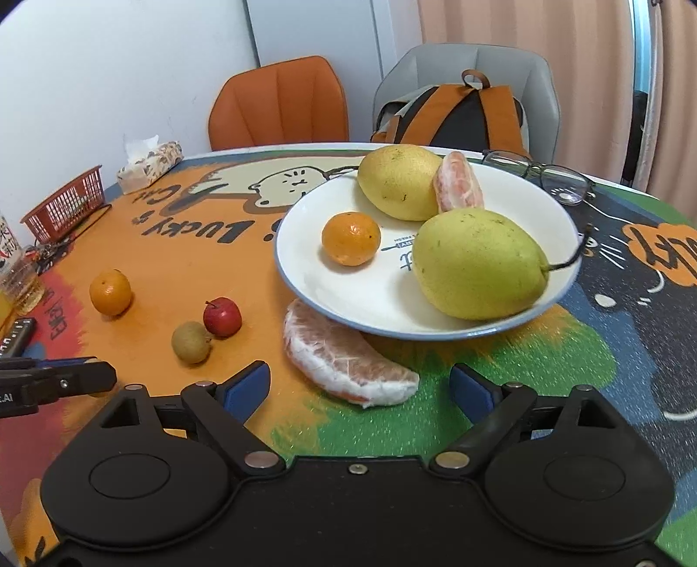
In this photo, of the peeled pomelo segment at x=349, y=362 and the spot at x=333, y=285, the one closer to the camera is the peeled pomelo segment at x=349, y=362.
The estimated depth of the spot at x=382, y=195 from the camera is 242 millimetres.
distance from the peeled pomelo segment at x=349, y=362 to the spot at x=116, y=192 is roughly 748 millimetres
